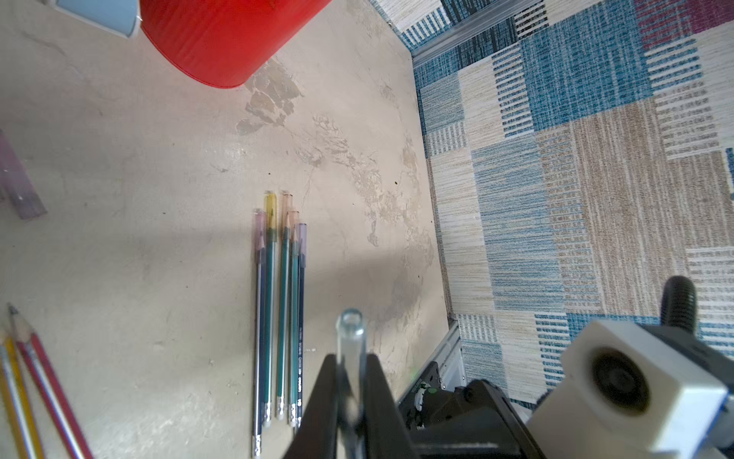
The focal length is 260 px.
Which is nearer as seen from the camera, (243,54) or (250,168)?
(243,54)

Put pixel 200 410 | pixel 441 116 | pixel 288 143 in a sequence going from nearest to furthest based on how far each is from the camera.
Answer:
pixel 200 410, pixel 288 143, pixel 441 116

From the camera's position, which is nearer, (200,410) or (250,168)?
(200,410)

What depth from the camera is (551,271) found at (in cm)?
58.4

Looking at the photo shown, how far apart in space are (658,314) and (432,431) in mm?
642

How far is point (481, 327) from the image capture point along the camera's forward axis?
672mm

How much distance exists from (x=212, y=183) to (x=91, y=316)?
0.113 m

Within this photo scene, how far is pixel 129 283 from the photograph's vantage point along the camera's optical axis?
166 millimetres

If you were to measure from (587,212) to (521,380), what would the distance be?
0.397m

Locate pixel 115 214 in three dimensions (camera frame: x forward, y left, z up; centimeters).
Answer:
(16.5, 15.5, 0.5)

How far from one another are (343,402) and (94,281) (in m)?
0.175

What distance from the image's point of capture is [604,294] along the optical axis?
53.2 cm

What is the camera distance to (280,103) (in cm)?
29.4

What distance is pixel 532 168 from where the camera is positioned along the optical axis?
601mm

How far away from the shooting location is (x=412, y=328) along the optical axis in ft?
1.549

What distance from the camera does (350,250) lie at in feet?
1.174

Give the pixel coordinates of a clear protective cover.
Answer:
(349, 331)

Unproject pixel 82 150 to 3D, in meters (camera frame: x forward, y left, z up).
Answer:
(0.157, 0.167, 0.042)
